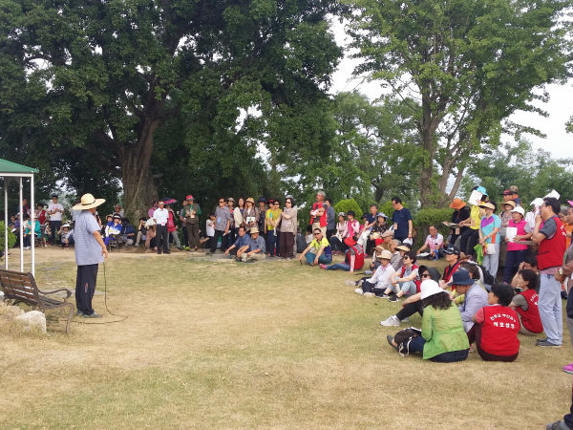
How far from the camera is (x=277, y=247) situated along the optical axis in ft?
51.5

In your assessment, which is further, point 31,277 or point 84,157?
point 84,157

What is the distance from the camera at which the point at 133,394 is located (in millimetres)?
5229

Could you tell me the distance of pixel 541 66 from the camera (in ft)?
63.3

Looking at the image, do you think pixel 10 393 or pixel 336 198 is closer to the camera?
pixel 10 393

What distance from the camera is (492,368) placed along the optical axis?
6.20 m

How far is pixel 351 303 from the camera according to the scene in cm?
977

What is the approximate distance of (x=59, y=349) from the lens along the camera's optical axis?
21.5 feet

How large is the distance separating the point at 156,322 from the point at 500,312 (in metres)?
4.68

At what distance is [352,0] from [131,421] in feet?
58.7

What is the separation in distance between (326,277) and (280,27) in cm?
1019

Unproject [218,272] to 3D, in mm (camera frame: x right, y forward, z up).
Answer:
(-1562, 13060, -1321)

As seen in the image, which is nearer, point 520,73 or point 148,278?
point 148,278

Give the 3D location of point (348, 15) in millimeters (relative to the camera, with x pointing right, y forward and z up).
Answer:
(2235, 20921, 7240)

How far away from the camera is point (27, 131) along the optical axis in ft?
62.2

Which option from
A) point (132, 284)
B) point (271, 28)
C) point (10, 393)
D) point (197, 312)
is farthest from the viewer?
point (271, 28)

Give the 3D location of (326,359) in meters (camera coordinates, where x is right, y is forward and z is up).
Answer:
(0.44, 6.40, -1.61)

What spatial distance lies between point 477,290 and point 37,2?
16.3m

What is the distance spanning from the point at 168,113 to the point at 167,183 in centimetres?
366

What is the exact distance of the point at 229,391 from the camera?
17.6 ft

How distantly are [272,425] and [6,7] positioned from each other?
55.8 ft

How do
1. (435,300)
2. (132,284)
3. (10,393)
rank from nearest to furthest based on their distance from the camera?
(10,393) → (435,300) → (132,284)

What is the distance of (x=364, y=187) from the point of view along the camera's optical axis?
96.7ft
